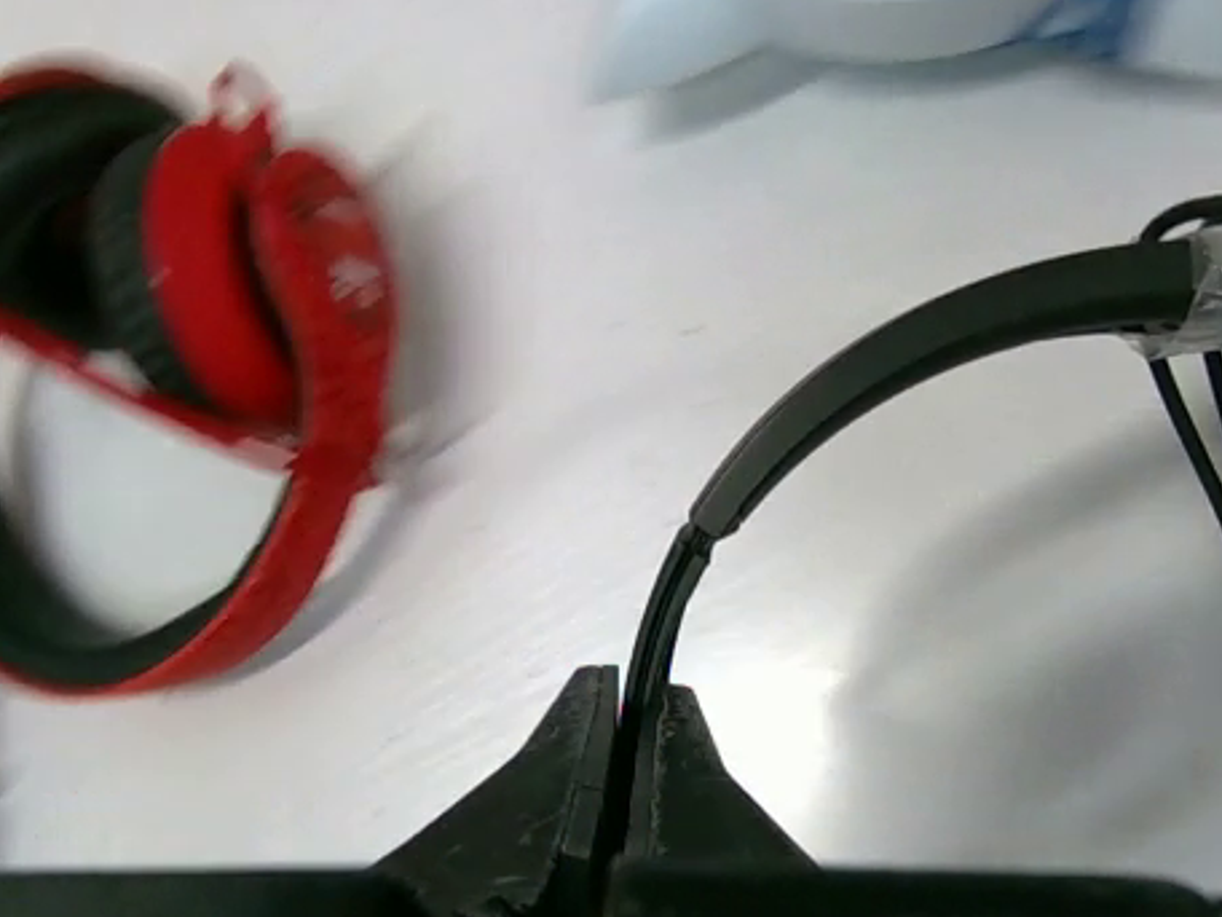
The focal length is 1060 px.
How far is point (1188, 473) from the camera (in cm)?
27.1
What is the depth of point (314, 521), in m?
0.295
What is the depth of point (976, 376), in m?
0.288
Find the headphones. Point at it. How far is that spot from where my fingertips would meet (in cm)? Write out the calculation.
Where the fingertips would meet: pixel (635, 704), depth: about 14.9 cm
Headphones: pixel (199, 248), depth: about 26.2 cm
Forward = object depth - fingertip depth = 26.2 - 14.9 = 11.3 cm
Right of the fingertips: about -11.4 cm
Down from the fingertips: about -10.1 cm
Straight-line distance = sqrt(forward^2 + right^2 + down^2) = sqrt(11.3^2 + (-11.4)^2 + (-10.1)^2) = 19.0 cm
